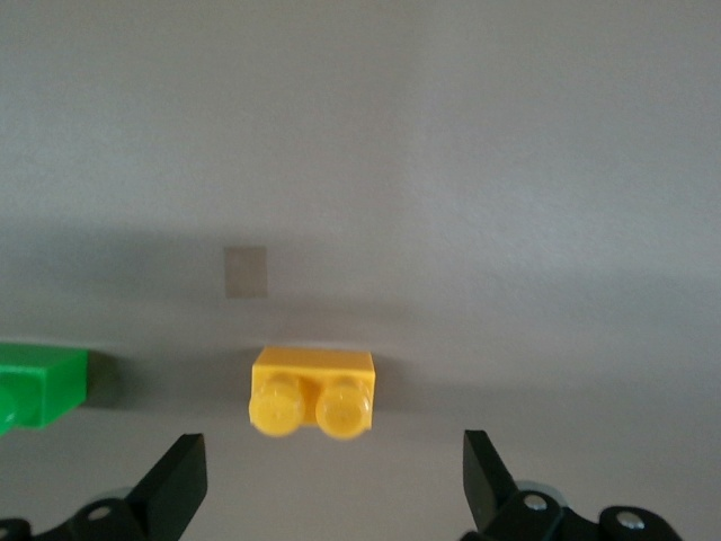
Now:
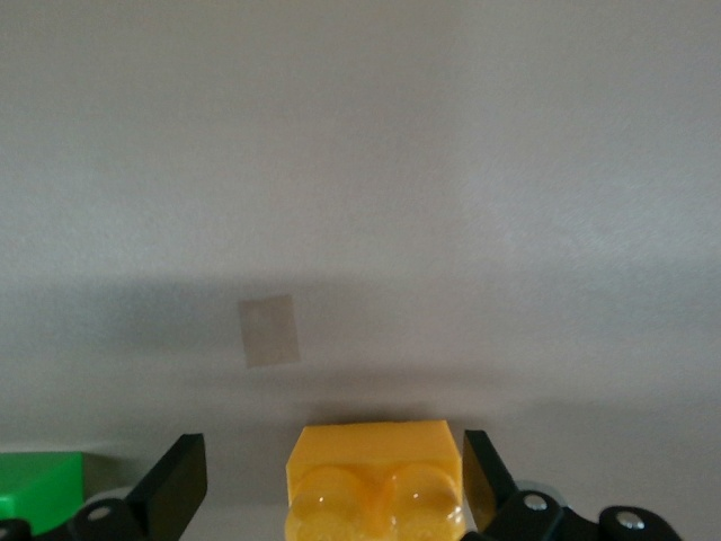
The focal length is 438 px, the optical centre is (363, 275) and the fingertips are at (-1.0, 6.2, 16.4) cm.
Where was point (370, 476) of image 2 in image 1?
[311, 381]
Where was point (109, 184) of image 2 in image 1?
[128, 140]
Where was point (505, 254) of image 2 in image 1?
[429, 236]
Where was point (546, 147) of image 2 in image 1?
[470, 161]
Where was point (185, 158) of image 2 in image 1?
[192, 129]
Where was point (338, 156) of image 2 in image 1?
[314, 145]
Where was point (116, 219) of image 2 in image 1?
[131, 169]
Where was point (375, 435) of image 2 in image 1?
[318, 356]
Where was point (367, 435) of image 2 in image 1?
[312, 355]
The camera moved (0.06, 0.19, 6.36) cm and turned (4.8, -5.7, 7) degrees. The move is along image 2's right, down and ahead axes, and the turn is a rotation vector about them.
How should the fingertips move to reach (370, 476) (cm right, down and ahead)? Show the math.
In image 1: (311, 381)
Lens distortion: small
With the camera's turn undone = (311, 381) rotated by (-4.8, 5.7, -7) degrees = (370, 423)
Disparity in y = 423 − 476 = -53 px
Pixels from centre = 423 − 275 = 148 px
Depth = (focal length × move down − pixels from centre × move ahead) / disparity = (438 × 0.19 − 148 × 6.36) / (-53) = (83.22 − 941.28) / (-53) = -858.06 / (-53) = 16.2 cm
Right of the camera = (x − centre x) × depth / focal length = (370 − 363) × 16.2 / 438 = 0.3 cm
Down from the camera = (y − centre y) × depth / focal length = (476 − 275) × 16.2 / 438 = 7.4 cm
Offset = (right, down, depth) − fingertips = (0.3, 7.4, 16.2) − (-1.0, 6.2, 16.4) = (1.3, 1.2, -0.2) cm
Is that point where the fingertips would close? maybe
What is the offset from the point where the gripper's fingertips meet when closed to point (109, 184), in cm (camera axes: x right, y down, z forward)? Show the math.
In image 1: (128, 140)
Lens distortion: small
With the camera's turn undone = (128, 140) rotated by (-4.8, 5.7, -7) degrees = (174, 209)
Disparity in x = 174 − 109 = 65 px
Pixels from centre = 174 − 363 = -189 px
Depth = (focal length × move right − pixels from centre × move ahead) / disparity = (438 × 0.06 − (-189) × 6.36) / 65 = (26.28 − (-1202.04)) / 65 = 1228.32 / 65 = 18.9 cm
Right of the camera ≈ -11.1 cm
Down from the camera ≈ -4.0 cm
Offset = (right, down, depth) − fingertips = (-11.1, -4.0, 18.9) − (-1.0, 6.2, 16.4) = (-10.1, -10.2, 2.5) cm
Is that point where the fingertips would close? no
